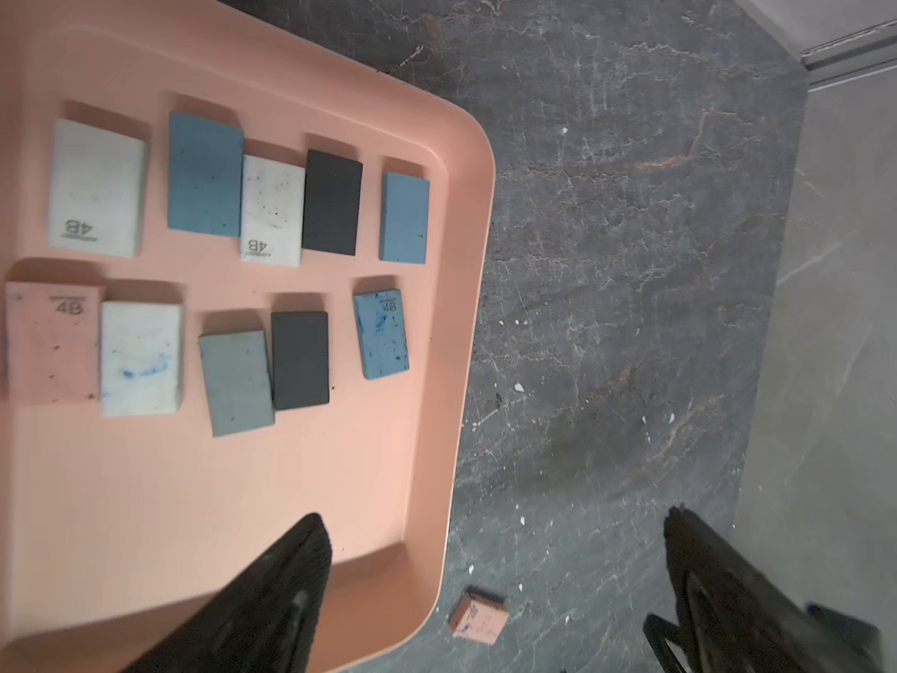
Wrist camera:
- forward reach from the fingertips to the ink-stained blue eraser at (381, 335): 4.6 inches
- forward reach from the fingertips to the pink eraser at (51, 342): 2.4 inches
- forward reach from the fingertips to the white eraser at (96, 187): 3.4 inches
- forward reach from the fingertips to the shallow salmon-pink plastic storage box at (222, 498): 2.6 inches
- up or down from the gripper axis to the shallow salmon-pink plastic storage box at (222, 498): Down
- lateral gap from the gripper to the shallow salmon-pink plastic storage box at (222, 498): Left by 5.3 inches
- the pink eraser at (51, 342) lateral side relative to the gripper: Left
